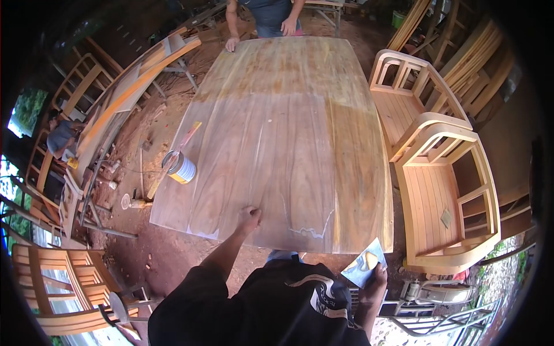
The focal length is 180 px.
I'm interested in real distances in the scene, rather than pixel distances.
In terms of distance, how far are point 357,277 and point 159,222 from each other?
752 millimetres

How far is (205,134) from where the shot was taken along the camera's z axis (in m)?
0.781

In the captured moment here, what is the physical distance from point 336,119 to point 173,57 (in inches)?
55.17

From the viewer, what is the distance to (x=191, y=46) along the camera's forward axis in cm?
109.2

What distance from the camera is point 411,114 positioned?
1116 mm

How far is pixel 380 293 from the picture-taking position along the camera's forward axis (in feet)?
0.986

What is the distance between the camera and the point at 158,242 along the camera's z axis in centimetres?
138.4

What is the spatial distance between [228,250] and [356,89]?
926 mm

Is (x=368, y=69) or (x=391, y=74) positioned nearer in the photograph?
(x=391, y=74)

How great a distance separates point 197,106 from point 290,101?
508mm

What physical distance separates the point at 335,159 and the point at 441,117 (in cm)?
75.2

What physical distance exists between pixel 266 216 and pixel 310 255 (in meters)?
0.814

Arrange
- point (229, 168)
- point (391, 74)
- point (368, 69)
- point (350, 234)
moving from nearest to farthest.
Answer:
point (350, 234) < point (229, 168) < point (391, 74) < point (368, 69)

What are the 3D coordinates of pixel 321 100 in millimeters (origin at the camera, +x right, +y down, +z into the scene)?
(240, -383, 766)

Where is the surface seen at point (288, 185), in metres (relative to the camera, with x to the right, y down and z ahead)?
(0.062, 0.021, 0.639)

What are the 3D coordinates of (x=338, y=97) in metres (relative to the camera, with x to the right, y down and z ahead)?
(0.326, -0.402, 0.761)

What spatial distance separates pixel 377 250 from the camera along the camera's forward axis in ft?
1.136

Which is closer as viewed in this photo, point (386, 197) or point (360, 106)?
point (386, 197)

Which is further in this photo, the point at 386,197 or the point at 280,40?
the point at 280,40

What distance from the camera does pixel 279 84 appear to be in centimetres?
84.5

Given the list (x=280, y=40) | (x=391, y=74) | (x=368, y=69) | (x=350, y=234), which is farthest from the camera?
(x=368, y=69)

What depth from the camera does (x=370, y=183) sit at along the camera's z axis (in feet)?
1.973

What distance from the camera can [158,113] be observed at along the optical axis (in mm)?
2145
